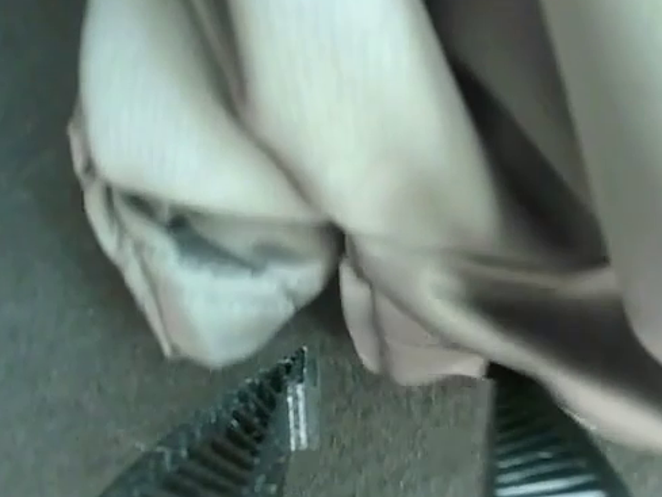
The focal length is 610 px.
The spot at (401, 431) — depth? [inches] 5.6 in
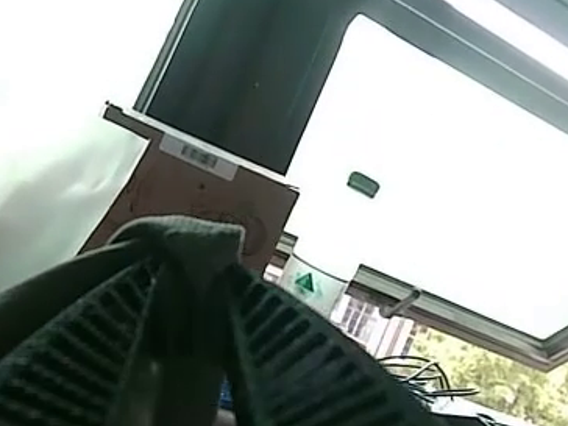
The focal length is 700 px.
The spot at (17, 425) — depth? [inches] 3.4 in
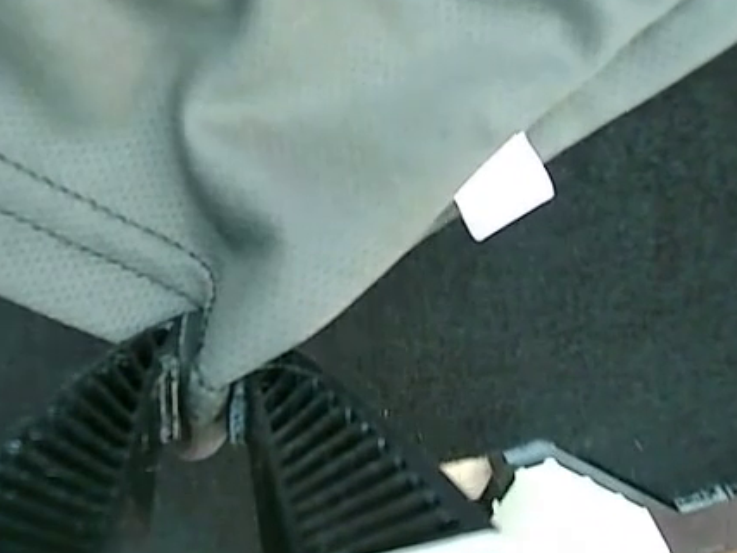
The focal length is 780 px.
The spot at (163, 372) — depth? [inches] 5.2 in
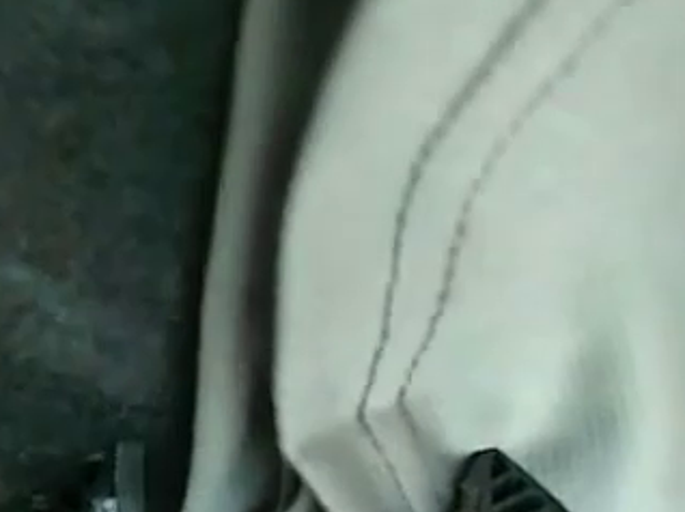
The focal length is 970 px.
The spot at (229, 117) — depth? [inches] 4.3 in
